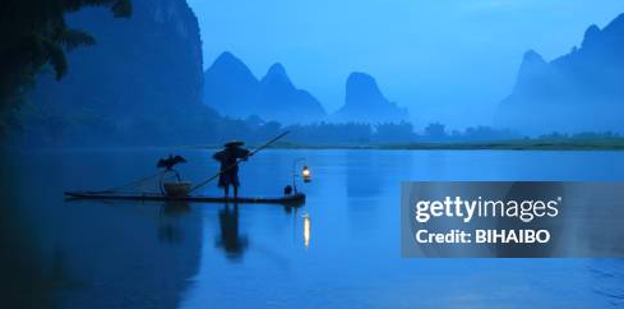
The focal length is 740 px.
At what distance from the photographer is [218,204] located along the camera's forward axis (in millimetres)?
20492

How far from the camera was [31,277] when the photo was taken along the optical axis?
9.43 meters

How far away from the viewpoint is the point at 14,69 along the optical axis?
27.4 meters

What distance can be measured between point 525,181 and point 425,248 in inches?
735

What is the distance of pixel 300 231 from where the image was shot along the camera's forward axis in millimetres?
14642

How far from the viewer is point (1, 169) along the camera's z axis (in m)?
40.4

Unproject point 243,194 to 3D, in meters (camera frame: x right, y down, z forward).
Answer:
(-2.28, 1.33, 24.50)

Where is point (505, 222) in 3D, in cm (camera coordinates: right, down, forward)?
(442, 156, 1667)

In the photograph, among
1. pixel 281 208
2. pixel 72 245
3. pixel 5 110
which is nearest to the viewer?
pixel 72 245

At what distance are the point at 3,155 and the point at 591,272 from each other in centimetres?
6858

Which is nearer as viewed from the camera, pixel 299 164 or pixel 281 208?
pixel 281 208

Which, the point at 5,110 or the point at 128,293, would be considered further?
the point at 5,110

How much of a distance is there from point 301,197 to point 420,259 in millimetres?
9692

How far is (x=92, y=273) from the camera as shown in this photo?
9785mm

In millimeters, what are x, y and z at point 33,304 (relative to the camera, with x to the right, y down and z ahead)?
(-2932, 1582, 7848)

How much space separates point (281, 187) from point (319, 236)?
14718mm

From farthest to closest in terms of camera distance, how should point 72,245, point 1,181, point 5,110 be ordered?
1. point 5,110
2. point 1,181
3. point 72,245

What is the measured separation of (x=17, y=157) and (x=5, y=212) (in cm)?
5043

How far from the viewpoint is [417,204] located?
808 inches

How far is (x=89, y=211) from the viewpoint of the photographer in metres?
18.6

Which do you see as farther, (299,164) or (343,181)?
(299,164)

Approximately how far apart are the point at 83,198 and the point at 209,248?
1093 centimetres

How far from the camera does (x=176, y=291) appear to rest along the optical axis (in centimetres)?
856
